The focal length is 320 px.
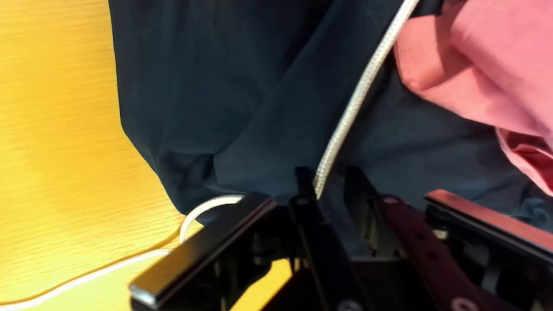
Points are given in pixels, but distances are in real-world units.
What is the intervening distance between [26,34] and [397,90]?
30.1cm

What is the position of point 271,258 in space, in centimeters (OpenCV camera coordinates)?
(-0.2, 4.1, 12.8)

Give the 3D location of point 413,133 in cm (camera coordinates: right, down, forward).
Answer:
(7.8, -1.3, 18.0)

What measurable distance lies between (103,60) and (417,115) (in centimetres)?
26.7

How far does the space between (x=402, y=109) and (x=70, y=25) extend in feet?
0.92

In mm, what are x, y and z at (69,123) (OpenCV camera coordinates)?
(-189, -30, 290)

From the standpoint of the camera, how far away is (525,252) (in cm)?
9.5

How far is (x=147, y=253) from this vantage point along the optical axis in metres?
0.33

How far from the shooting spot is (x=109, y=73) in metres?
0.29

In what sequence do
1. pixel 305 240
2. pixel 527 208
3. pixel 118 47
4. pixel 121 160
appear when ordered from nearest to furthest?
1. pixel 305 240
2. pixel 527 208
3. pixel 118 47
4. pixel 121 160

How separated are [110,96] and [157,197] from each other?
0.11m

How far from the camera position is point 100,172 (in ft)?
1.00

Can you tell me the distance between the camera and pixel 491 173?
209 mm

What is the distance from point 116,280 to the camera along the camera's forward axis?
33.1cm

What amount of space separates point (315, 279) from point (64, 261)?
326 mm

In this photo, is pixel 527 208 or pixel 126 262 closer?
pixel 527 208

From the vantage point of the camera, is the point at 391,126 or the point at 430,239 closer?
the point at 430,239

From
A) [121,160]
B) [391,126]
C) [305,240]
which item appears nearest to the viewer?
[305,240]

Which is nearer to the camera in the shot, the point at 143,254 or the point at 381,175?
the point at 381,175

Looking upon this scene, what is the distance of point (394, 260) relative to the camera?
0.09 metres

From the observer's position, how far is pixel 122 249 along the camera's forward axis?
325mm

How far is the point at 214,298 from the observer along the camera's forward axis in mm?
89

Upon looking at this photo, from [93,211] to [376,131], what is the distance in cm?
27.9
